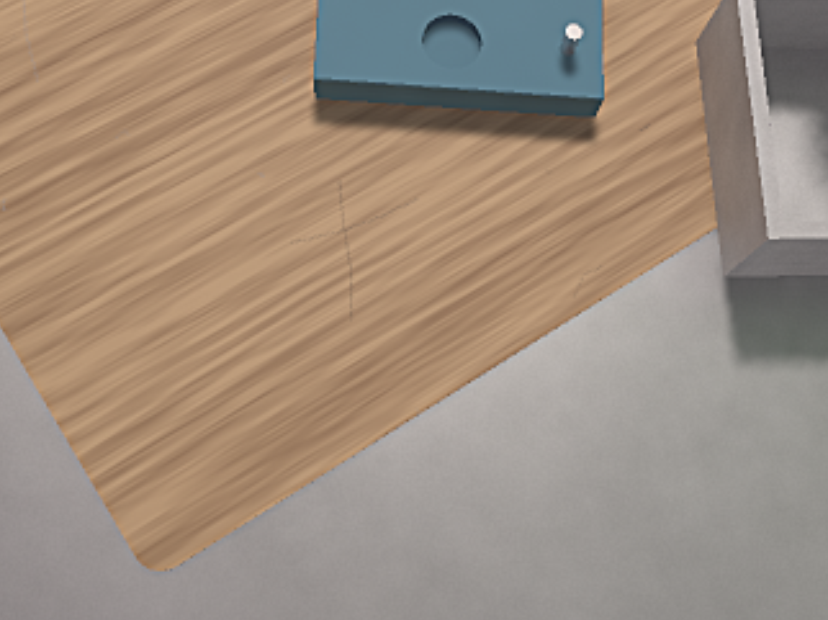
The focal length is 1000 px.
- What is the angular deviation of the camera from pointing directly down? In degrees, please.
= 16
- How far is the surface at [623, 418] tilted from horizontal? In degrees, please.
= 0
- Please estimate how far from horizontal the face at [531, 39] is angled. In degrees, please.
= 0
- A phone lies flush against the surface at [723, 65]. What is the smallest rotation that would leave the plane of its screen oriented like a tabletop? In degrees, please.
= 90
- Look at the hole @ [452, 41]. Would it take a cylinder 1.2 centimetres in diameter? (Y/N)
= Y
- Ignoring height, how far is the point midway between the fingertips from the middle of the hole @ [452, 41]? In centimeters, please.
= 20.5
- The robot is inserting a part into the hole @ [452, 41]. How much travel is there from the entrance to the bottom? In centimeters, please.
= 0.4
